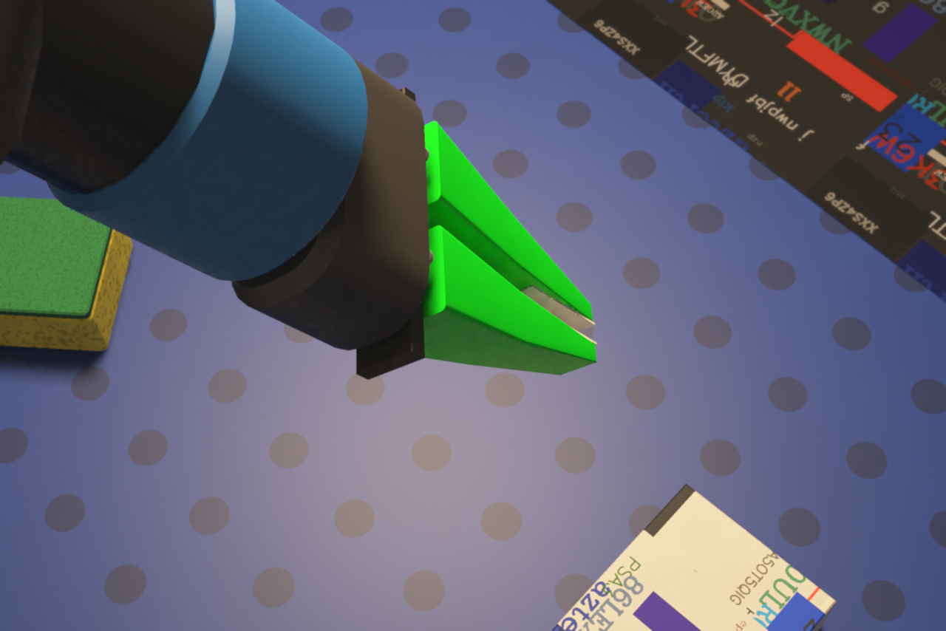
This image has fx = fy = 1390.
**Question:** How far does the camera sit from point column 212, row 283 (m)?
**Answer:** about 0.773 m

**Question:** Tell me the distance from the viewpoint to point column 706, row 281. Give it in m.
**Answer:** about 0.763 m

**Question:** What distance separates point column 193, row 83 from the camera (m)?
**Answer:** about 0.311 m

